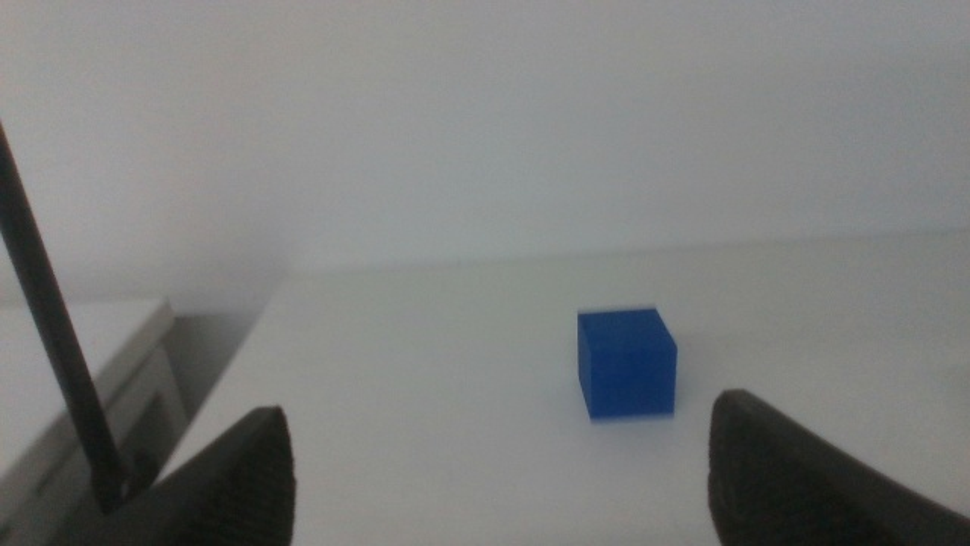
Does the blue cube seen at x=628, y=349 lie on the left-hand or right-hand side of the gripper?
(A) left
(B) right
(B)
What lateral offset separates the thin dark rod seen at x=21, y=235 from the gripper's fingertips?
(A) 10.9 inches to the right
(B) 10.9 inches to the left
(B)
Would the gripper still be short of the blue cube seen at x=628, y=349 after advancing 7.1 inches in the direction it points?
(A) No
(B) Yes
(B)
Please estimate how far the thin dark rod seen at x=21, y=235 lies ahead of the gripper tips along its pointing axis.
(A) 45.0 inches
(B) 11.4 inches
(C) 22.6 inches
(D) 5.7 inches
(B)
